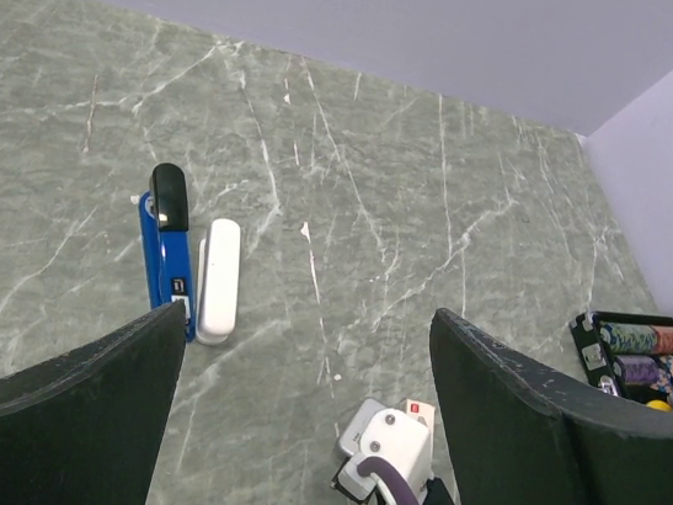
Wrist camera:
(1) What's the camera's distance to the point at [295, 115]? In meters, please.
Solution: 0.610 m
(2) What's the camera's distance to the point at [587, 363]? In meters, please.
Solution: 0.612 m
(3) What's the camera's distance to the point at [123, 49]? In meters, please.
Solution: 0.537 m
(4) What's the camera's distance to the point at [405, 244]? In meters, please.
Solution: 0.585 m
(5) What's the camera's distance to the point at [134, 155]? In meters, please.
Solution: 0.478 m
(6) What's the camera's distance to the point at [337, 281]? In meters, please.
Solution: 0.515 m
